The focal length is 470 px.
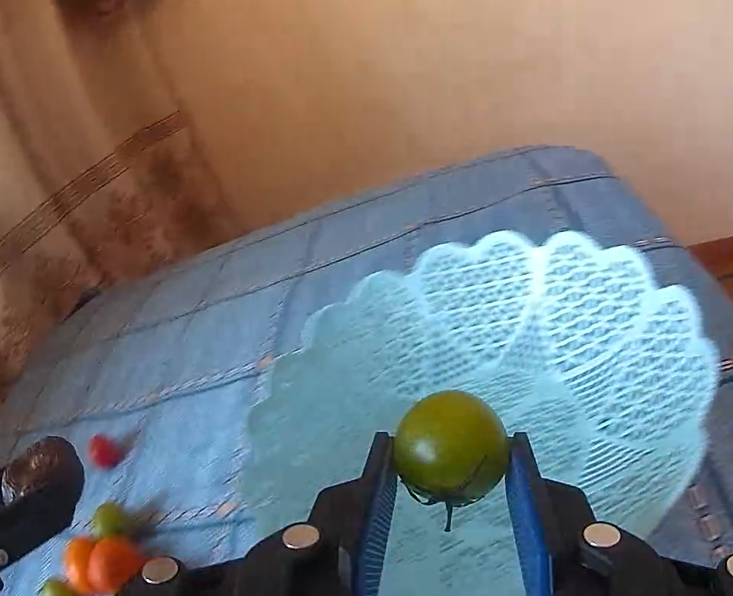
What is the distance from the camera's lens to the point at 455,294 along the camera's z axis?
280 mm

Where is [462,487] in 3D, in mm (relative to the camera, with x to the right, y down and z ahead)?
(22, 45, 104)

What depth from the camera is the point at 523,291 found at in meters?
0.258

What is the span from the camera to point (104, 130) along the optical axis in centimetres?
80.3

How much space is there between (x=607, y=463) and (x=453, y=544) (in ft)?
0.251

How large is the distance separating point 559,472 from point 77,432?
1.432 feet

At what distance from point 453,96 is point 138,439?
3.366 feet

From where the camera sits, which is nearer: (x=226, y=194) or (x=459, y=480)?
(x=459, y=480)

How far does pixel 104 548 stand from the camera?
0.229 metres

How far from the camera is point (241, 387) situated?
35.4 cm

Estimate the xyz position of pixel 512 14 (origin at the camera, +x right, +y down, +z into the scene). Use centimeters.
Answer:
(31.3, -67.9, 93.4)

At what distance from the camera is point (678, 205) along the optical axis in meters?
1.130

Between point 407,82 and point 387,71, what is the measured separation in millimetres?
59

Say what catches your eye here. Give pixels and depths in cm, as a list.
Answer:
- green tomato [450,449]: 10.5 cm

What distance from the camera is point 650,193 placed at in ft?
3.705

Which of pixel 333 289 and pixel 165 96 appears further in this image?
pixel 165 96

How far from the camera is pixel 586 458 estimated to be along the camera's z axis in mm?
185

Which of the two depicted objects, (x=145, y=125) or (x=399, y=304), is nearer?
(x=399, y=304)
